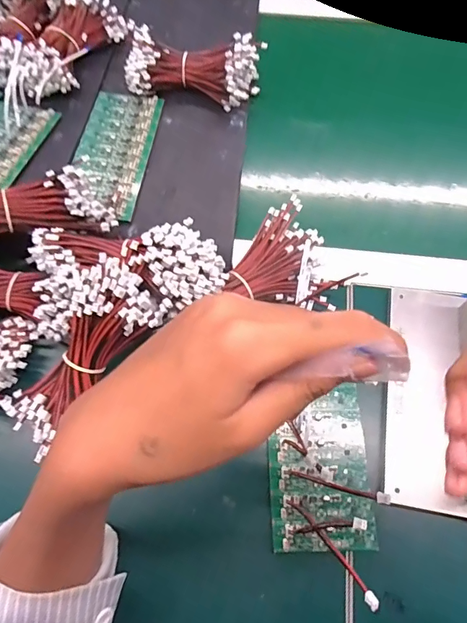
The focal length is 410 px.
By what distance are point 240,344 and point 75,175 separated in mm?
316

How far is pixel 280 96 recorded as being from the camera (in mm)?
890

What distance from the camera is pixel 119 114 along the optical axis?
19.85 inches

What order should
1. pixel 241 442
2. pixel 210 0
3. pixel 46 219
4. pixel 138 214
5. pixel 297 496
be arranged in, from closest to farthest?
1. pixel 241 442
2. pixel 297 496
3. pixel 46 219
4. pixel 138 214
5. pixel 210 0

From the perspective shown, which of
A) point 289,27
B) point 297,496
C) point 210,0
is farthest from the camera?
point 289,27

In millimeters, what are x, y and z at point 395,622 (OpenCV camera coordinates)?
(123, 235, 309)

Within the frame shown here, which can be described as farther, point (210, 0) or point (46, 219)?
point (210, 0)

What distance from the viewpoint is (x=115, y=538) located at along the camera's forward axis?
312mm

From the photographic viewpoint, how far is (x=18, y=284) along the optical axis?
0.38m

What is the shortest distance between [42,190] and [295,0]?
2.092 feet

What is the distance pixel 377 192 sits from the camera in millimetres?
913

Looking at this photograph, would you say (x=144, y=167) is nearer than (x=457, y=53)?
Yes

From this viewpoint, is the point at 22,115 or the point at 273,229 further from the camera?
the point at 22,115

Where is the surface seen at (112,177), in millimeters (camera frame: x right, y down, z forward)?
(-136, -150, 461)

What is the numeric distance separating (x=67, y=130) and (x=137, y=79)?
10.6cm

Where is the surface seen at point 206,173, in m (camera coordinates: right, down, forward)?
(-0.031, -0.162, 0.481)

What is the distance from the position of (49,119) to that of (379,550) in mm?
562

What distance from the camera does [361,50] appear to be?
851 millimetres

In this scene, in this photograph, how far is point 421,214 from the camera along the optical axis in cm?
44.3

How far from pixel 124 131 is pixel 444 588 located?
547 millimetres

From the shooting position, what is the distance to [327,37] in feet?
2.73

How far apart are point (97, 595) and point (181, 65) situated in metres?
0.54

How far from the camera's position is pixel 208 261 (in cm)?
36.6
